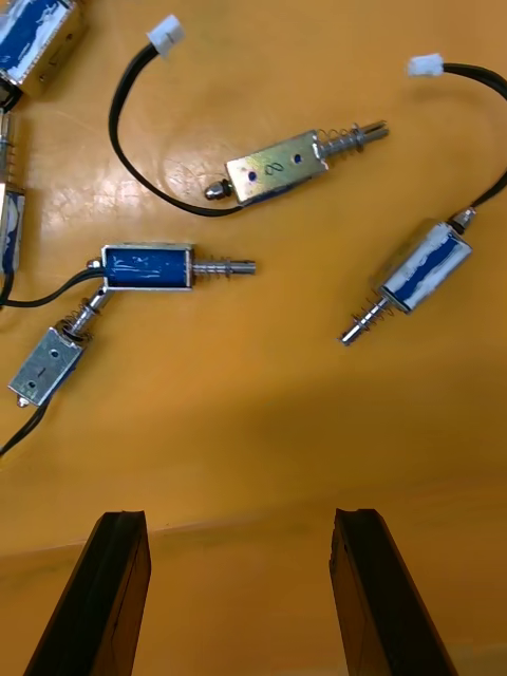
(1) I'm trying to tell which is farther from the camera, the point at (x=344, y=503) or the point at (x=252, y=579).
Solution: point at (x=344, y=503)
(2) Estimate depth: the point at (x=125, y=438). (Unit: millimetres) Roughly is fine. Just the number.
Solution: 172
(3) Tell me how far into the scene the point at (x=353, y=481) sits, measured from the camera. (Unit: millimetres) Roughly is fine. Just the number.
Solution: 177
(4) depth of the point at (x=170, y=343)
(Unit: millimetres) Roughly is fine. Just the number.
Solution: 162
(5) Judging from the image, how far is the point at (x=125, y=438) from the point at (x=39, y=202) in millimetres? Roughly is fine. Just the number.
Solution: 97
(6) Find the depth of the point at (x=39, y=202). (Unit: millimetres) Roughly is fine. Just the number.
Solution: 148
